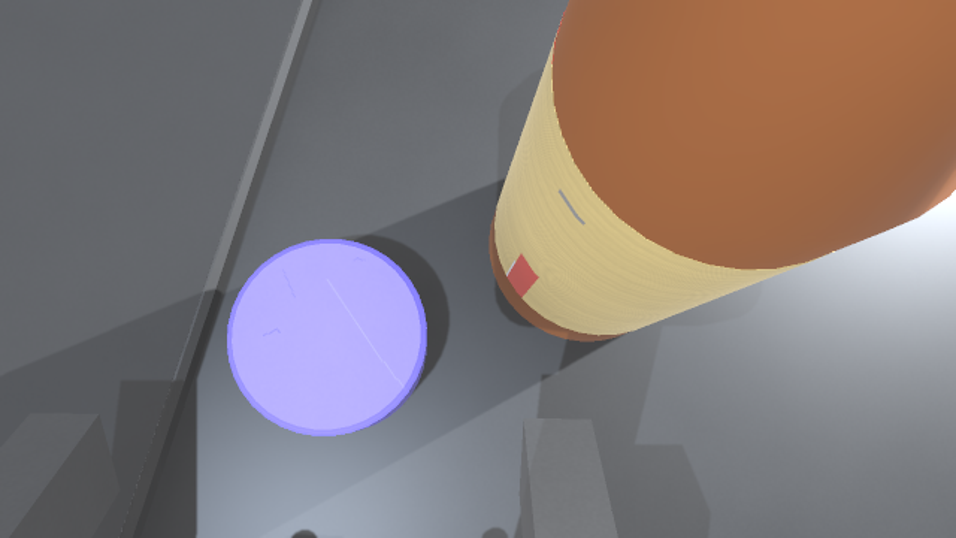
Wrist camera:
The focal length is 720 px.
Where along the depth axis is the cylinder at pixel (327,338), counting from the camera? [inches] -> 5.4 inches.
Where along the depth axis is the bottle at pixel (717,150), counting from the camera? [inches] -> 2.5 inches.
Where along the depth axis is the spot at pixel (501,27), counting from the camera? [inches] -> 7.1 inches.
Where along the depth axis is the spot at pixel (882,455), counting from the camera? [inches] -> 6.6 inches.
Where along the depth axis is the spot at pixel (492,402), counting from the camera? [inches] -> 6.4 inches.
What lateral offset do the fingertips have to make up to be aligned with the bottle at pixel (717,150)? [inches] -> 1.9 inches to the right.
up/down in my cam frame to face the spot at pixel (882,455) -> Down.
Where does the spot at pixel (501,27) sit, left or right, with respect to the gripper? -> Right.
